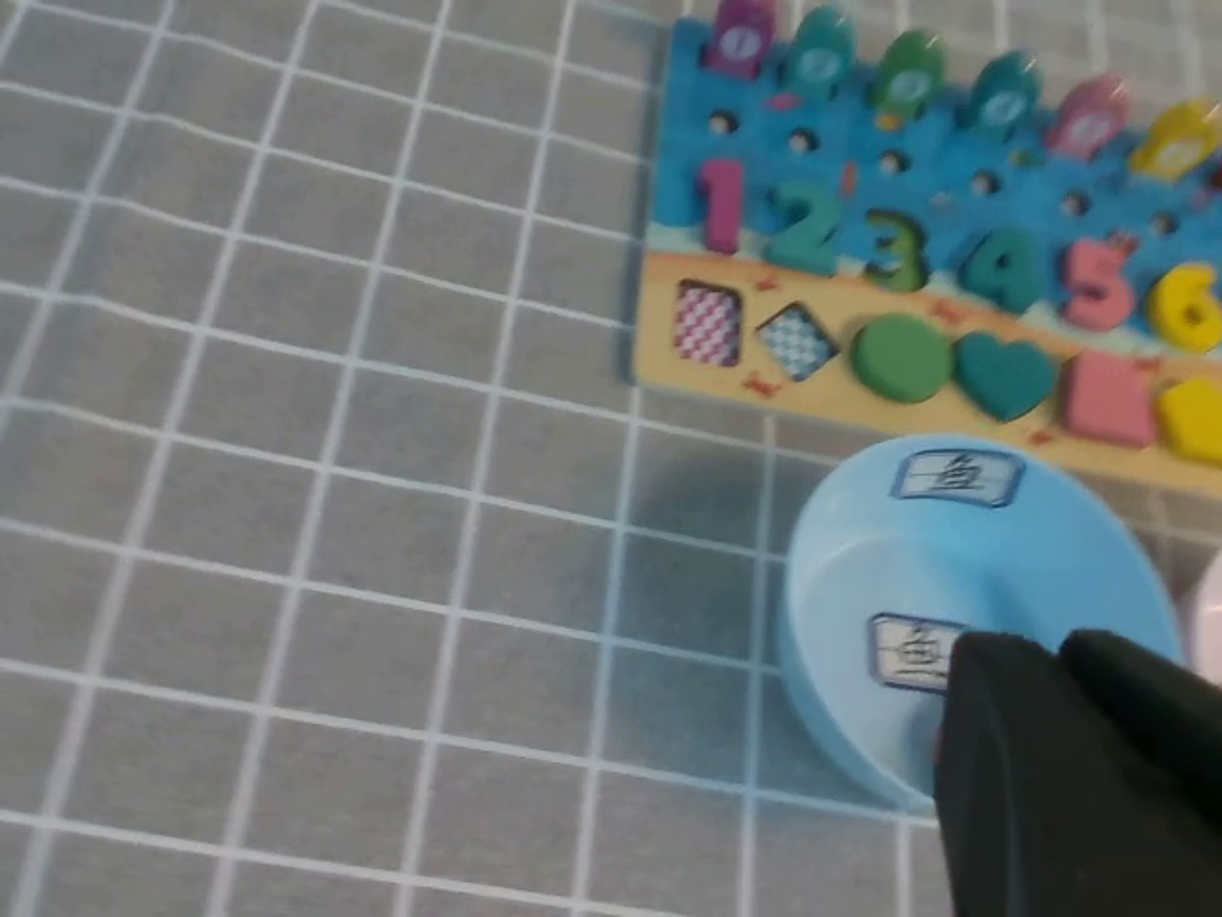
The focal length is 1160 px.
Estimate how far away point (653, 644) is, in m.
0.38
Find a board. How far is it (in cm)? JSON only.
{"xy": [842, 195], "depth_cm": 49.5}
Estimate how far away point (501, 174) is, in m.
0.47
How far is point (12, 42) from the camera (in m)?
0.45
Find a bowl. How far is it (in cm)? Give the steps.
Pixel: (930, 539)
Opposite edges: (788, 695), (1105, 506)
Span in the image = sqrt((1105 - 788)^2 + (695 - 506)^2) = 369 px
Physical span: about 12.1 cm
Depth = focal length * physical span / span in the image = 1160 * 12.1 / 369 = 38.0 cm
